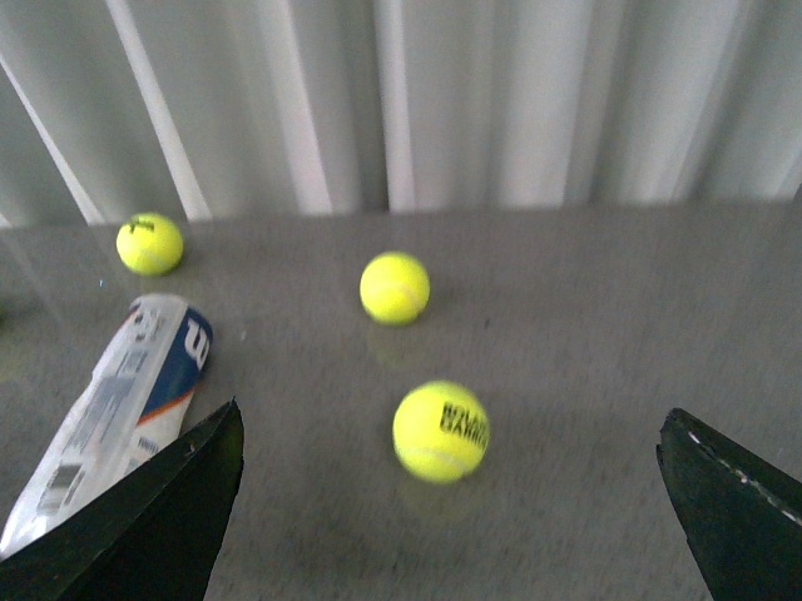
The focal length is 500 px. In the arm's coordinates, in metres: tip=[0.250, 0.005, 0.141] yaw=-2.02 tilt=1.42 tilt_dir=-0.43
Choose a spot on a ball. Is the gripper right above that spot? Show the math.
Ball: pixel (441, 426)
Spot straight below the gripper: below the image
Gap right in the image ≈ 0.000 m
Gap up in the image ≈ 0.148 m
Image right, in the arm's axes = (cos(yaw), sin(yaw)) = (cos(-2.02), sin(-2.02)) = (-0.434, -0.901)
Image up, in the arm's axes = (-sin(yaw), cos(yaw)) = (0.901, -0.434)
Move = gap right · image right + gap up · image up = 0.000 · (-0.434, -0.901) + 0.148 · (0.901, -0.434) = (0.133, -0.064) m
Target = tip + move = (0.250, 0.005) + (0.133, -0.064) = (0.383, -0.059) m
Length of the move = √(0.133² + (-0.064)²) = 0.148 m
Lined up (within 0.02 m)? 0.148 ≥ 0.02, so no
